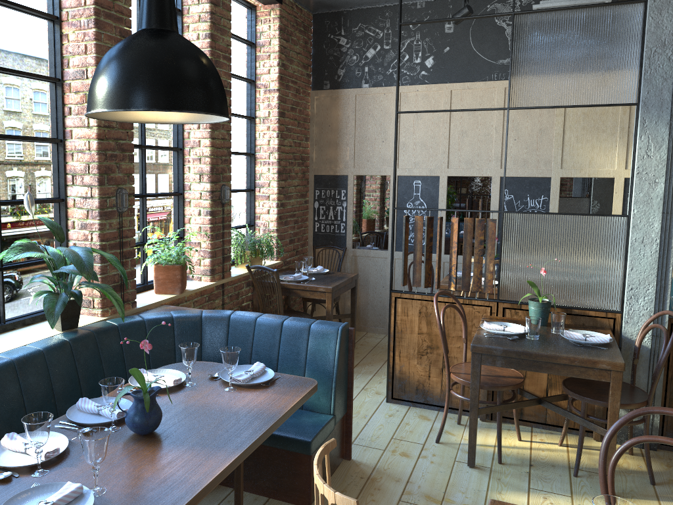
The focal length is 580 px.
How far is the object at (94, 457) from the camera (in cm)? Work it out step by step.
Opposite edges: (95, 426), (95, 496)
True size ≈ 22.0 cm
Apparent size = 496 - 426 = 70 px
Depth = focal length · true size / apparent size = 580 · 22.0 / 70 = 182.3 cm
